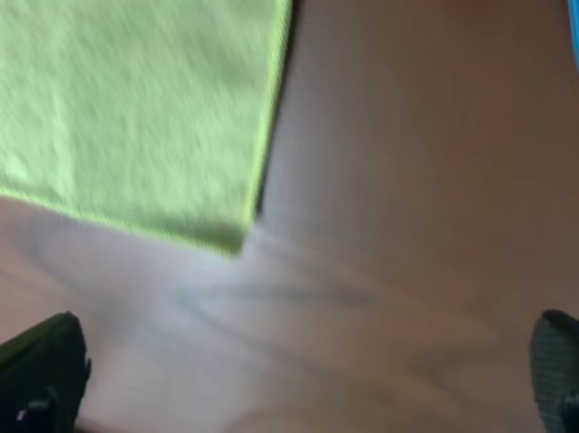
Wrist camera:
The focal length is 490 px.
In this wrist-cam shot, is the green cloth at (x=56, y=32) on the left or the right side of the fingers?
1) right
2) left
2
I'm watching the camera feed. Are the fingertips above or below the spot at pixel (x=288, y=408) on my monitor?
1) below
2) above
2
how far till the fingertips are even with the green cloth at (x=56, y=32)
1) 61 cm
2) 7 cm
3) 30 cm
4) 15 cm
4
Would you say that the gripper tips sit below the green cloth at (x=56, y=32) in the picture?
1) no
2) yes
2
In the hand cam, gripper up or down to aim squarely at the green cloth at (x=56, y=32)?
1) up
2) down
1
